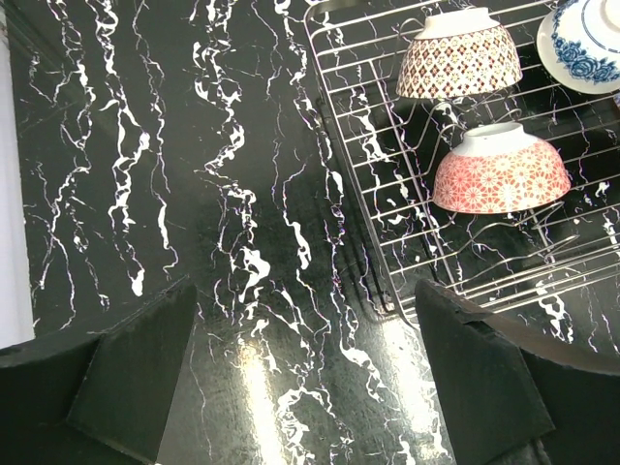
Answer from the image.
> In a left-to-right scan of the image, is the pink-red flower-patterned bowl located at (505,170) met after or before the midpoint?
after
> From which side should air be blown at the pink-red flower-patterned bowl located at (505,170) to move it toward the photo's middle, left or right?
right
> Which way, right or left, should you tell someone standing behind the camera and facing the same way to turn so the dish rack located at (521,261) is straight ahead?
right
